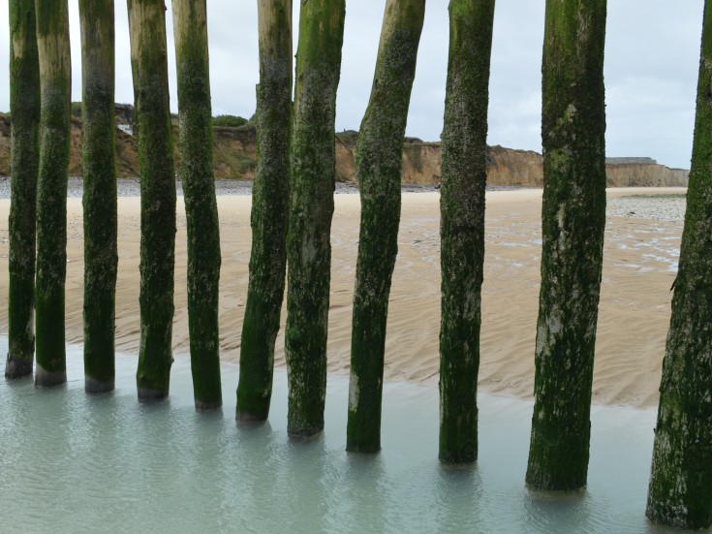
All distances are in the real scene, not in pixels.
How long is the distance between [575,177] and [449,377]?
4.29 ft

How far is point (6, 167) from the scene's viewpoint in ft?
121

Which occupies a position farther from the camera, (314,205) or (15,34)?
(15,34)

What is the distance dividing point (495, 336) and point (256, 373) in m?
3.28

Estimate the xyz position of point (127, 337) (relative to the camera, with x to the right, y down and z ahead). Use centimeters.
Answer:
(-256, 79, 878)

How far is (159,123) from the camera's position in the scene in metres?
5.57

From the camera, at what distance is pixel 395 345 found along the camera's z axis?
310 inches

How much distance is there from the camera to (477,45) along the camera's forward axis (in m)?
4.18

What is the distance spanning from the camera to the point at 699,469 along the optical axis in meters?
3.60

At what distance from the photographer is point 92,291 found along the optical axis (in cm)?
596

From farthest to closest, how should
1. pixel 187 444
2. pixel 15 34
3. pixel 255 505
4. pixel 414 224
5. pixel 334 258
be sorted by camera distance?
pixel 414 224
pixel 334 258
pixel 15 34
pixel 187 444
pixel 255 505

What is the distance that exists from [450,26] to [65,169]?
11.3 feet

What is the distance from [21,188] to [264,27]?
105 inches

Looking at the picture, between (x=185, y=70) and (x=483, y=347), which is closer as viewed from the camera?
(x=185, y=70)

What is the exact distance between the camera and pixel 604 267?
11.9m

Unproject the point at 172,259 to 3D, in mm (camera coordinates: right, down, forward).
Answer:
(-1357, -57, 5824)

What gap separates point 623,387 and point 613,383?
0.10m

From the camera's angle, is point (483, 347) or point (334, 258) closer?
point (483, 347)

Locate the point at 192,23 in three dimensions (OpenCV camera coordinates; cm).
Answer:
(-111, -165, 535)

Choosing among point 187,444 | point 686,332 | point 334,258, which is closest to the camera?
point 686,332

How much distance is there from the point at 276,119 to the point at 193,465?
89.4 inches

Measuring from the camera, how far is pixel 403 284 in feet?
35.4

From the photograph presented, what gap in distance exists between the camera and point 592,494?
435cm
